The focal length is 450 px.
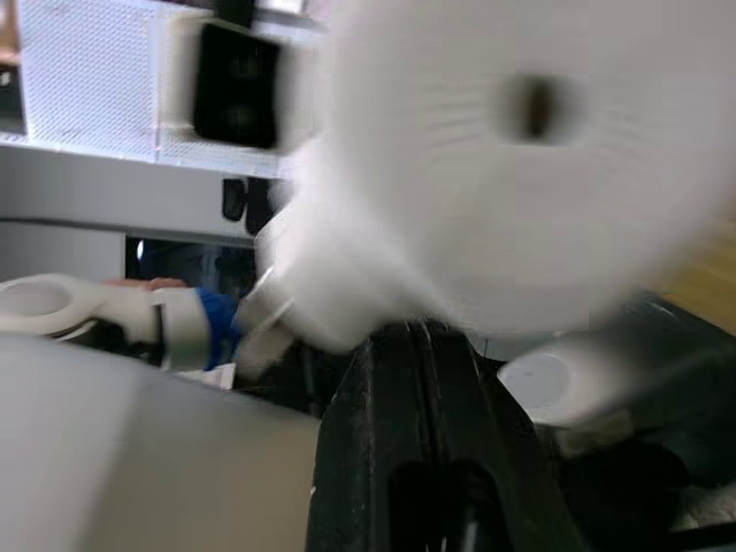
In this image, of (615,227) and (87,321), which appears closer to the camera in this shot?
(615,227)

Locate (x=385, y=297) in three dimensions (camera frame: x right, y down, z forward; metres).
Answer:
(0.003, 0.003, 0.075)

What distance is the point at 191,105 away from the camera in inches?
6.84

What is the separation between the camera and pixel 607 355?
1.304 ft

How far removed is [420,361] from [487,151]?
3.4 cm

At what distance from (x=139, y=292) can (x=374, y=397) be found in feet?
1.110

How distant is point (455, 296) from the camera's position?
0.065 m

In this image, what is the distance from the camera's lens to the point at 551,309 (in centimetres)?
6.5

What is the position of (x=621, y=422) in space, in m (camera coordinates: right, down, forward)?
(0.195, 0.111, 0.344)

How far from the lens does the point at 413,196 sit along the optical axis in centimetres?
6.0

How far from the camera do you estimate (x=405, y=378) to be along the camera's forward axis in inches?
2.69

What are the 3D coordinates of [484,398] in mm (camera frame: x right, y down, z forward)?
(17, 18, 66)

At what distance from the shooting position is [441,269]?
0.206ft

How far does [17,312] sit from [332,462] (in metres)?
0.311

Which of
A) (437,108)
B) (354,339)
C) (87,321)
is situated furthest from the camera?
(87,321)

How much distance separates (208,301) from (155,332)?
0.149 ft

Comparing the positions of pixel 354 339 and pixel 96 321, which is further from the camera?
pixel 96 321

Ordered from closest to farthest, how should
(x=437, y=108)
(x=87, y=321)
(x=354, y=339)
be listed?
(x=437, y=108), (x=354, y=339), (x=87, y=321)

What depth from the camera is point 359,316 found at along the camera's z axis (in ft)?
0.268

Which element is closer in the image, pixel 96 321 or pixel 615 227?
pixel 615 227

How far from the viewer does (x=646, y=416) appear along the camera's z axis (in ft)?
1.148
